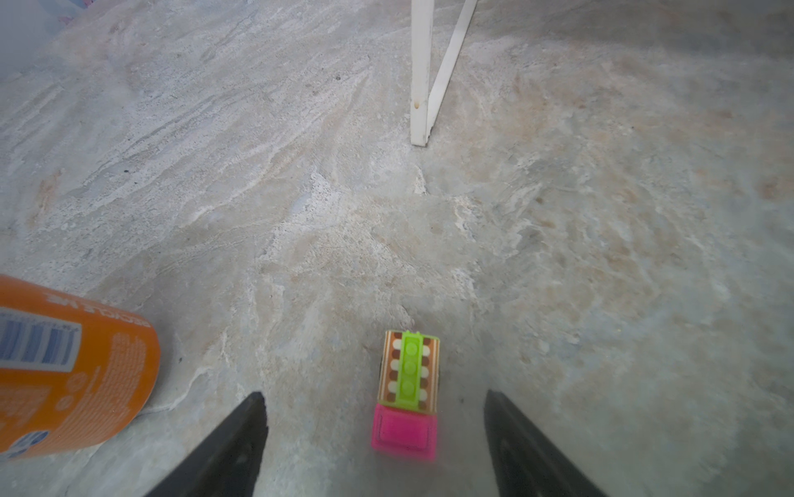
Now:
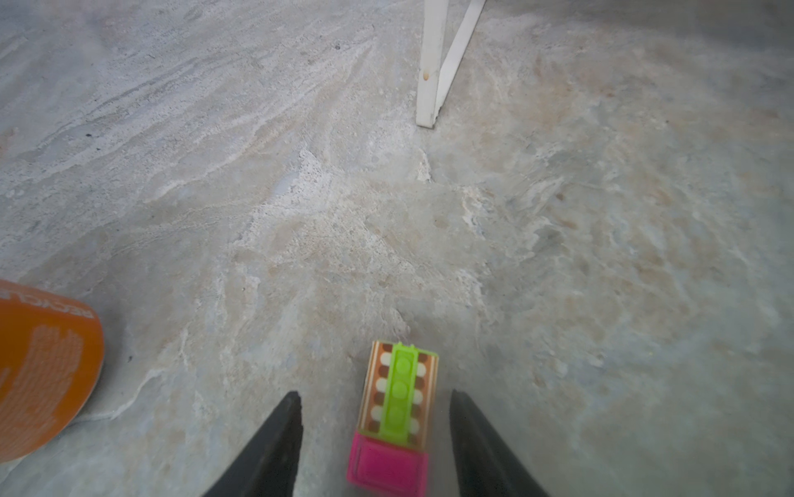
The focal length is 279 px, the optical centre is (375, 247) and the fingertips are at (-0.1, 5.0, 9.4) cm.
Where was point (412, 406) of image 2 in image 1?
[420, 379]
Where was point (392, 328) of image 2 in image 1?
[399, 321]
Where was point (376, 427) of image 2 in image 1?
[392, 398]
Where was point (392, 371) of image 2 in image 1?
[403, 353]
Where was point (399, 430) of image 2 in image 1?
[411, 398]
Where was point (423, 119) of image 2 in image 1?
[416, 139]
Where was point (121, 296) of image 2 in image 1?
[168, 308]
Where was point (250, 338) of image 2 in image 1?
[280, 337]
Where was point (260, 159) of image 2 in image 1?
[277, 183]
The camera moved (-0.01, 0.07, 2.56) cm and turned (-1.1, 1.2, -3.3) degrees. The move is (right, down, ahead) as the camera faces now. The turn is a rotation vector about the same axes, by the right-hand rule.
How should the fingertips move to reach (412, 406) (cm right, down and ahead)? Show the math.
Match in image 1: (420, 379)
Lens distortion: small
Without the rotation = (420, 379) rotated by (1.1, -1.2, 3.3) degrees = (406, 374)
Shift in y = 374 − 406 = -32 px
Pixels from centre = 374 − 247 = 127 px
Depth = (focal length × move down − pixels from centre × move ahead) ÷ shift = (279 × 0.07 − 127 × 2.56) ÷ (-32) = (19.53 − 325.12) ÷ (-32) = -305.59 ÷ (-32) = 9.5 cm
Right of the camera ≈ 1.3 cm
Down from the camera ≈ 5.1 cm
From the fingertips = (right, down, depth) − fingertips = (1.3, 5.1, 9.5) − (-0.1, 5.0, 9.4) = (1.4, 0.1, 0.1) cm
Between the fingers? yes
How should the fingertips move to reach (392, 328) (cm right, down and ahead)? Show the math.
Match in image 1: (399, 321)
Lens distortion: small
Without the rotation = (399, 321) rotated by (1.1, -1.2, 3.3) degrees = (389, 316)
Shift in y = 316 − 328 = -12 px
Pixels from centre = 316 − 247 = 69 px
Depth = (focal length × move down − pixels from centre × move ahead) ÷ shift = (279 × 0.07 − 69 × 2.56) ÷ (-12) = (19.53 − 176.64) ÷ (-12) = -157.11 ÷ (-12) = 13.1 cm
Right of the camera ≈ 0.8 cm
Down from the camera ≈ 3.6 cm
From the fingertips = (right, down, depth) − fingertips = (0.8, 3.6, 13.1) − (-0.1, 5.0, 9.4) = (0.9, -1.4, 3.7) cm
Between the fingers? no
